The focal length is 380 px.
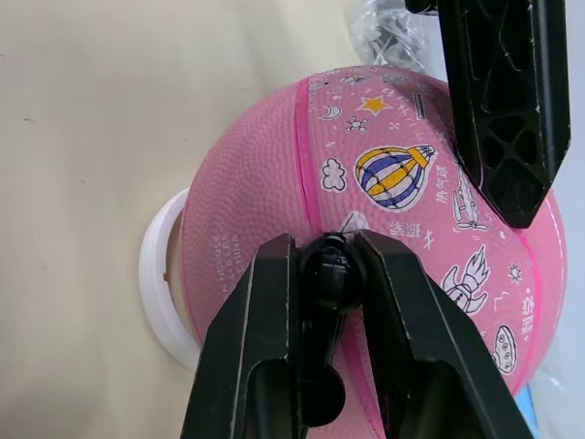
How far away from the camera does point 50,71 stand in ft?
0.72

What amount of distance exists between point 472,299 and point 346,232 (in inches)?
1.60

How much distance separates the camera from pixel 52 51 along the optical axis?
8.85 inches

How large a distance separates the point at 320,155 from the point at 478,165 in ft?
0.15

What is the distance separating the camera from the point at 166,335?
20.7 cm

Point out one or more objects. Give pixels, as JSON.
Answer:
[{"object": "white ring", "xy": [162, 283]}]

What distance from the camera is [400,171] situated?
10.8cm

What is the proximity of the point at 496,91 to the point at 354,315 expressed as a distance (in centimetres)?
7.2

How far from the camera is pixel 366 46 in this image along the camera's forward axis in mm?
607

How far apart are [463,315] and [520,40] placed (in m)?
0.07

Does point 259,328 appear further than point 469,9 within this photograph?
No

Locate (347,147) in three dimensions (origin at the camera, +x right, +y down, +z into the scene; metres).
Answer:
(0.016, -0.020, 0.109)

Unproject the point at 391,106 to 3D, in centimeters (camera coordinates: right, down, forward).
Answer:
(3.1, -3.5, 11.8)

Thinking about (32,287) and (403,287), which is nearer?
(403,287)

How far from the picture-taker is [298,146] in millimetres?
109

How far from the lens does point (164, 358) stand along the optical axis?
0.20 meters

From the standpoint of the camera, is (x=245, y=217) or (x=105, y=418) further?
(x=105, y=418)

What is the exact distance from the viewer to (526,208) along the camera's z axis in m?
0.11
